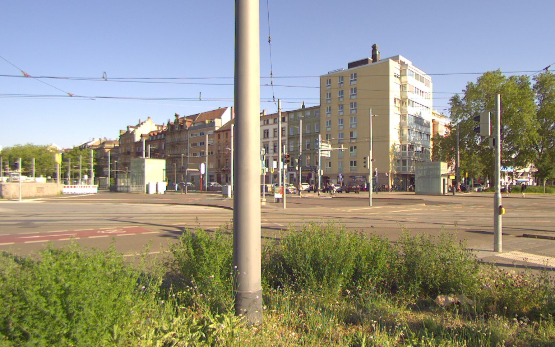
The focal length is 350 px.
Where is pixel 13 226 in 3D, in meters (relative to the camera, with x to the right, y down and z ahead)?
(-8.52, 1.66, 11.92)

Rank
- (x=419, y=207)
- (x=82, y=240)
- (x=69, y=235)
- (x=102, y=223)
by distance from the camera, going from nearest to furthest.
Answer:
(x=82, y=240)
(x=69, y=235)
(x=102, y=223)
(x=419, y=207)

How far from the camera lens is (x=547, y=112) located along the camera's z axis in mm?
53162

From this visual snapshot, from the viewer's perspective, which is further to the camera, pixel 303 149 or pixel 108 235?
pixel 303 149

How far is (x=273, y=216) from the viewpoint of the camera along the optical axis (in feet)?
48.1

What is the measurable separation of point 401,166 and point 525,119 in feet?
67.6

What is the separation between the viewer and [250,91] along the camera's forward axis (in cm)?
358

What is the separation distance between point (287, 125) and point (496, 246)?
238ft

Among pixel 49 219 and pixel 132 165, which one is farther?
pixel 132 165

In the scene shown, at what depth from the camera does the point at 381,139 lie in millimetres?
62839

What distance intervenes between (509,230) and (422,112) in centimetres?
6499

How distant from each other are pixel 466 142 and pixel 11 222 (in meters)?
63.4

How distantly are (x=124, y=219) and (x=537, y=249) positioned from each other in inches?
522

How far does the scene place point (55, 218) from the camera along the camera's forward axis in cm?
1407

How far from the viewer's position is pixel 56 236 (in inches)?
381

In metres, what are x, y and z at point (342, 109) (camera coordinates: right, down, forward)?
(12.76, -12.07, 68.81)

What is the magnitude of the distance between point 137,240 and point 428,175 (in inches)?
1718

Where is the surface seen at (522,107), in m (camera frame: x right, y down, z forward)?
(36.83, -9.54, 51.28)

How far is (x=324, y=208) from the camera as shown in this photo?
18.8 meters

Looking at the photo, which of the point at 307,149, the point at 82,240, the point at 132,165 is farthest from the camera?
the point at 307,149

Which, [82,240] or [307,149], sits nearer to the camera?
[82,240]

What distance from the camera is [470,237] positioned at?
963cm

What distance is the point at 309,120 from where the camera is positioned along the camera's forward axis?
245ft
